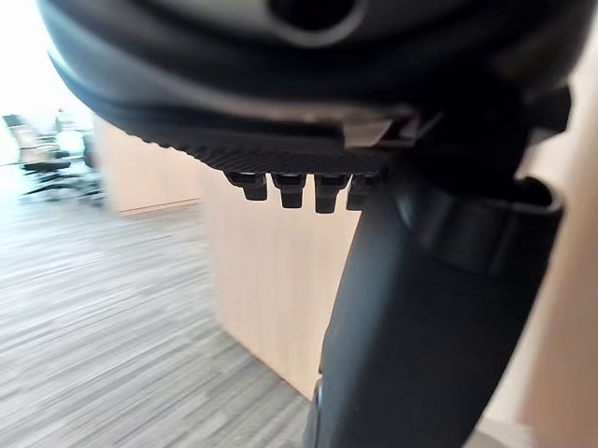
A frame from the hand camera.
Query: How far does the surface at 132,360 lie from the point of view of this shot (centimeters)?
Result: 99.8
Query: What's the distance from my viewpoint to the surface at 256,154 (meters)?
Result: 0.065
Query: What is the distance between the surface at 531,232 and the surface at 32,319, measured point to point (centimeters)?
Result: 173.0
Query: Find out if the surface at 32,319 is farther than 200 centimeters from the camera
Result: no
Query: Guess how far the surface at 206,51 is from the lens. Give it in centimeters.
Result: 4.3
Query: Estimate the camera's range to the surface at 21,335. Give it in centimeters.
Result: 110.7
